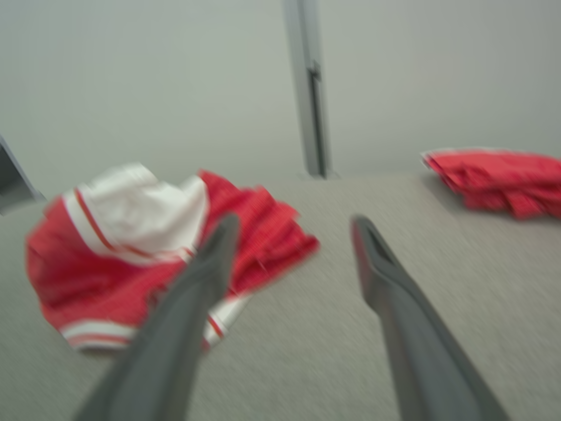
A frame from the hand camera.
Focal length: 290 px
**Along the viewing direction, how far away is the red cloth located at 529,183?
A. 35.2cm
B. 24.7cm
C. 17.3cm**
B

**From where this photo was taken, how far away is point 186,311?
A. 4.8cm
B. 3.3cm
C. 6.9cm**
C

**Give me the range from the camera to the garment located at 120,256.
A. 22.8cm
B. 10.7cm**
A

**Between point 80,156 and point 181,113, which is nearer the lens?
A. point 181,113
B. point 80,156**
A

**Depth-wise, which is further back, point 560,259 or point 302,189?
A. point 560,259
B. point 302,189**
B

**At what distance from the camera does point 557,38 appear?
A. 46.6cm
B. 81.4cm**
A

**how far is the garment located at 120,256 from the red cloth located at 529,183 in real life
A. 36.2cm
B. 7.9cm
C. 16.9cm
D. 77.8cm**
A

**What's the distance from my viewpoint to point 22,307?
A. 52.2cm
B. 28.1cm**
B

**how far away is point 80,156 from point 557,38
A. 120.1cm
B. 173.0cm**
A

